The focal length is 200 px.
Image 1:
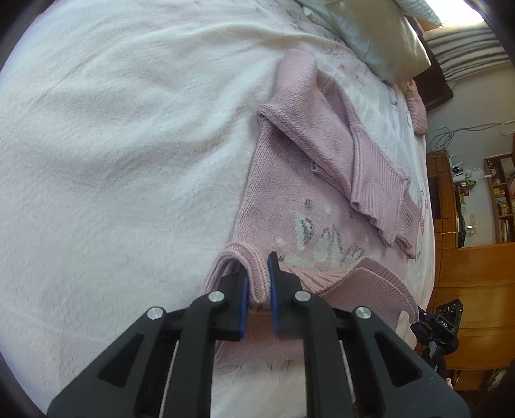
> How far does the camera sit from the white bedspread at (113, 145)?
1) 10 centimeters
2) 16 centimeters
1
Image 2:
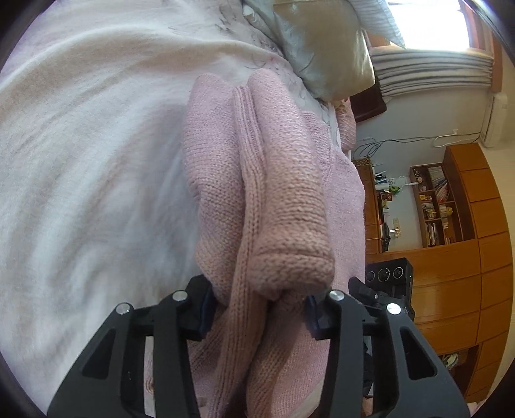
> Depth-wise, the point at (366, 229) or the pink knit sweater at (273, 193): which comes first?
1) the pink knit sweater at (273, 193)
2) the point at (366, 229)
1
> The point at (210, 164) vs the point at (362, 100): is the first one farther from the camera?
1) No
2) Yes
1
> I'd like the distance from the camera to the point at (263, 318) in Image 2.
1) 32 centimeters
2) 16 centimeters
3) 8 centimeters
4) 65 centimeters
3
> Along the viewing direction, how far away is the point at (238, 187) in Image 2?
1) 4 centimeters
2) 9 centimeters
2
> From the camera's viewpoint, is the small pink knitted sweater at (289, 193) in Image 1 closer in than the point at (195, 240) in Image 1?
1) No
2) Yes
1
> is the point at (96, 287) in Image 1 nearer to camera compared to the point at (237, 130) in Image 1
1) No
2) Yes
2
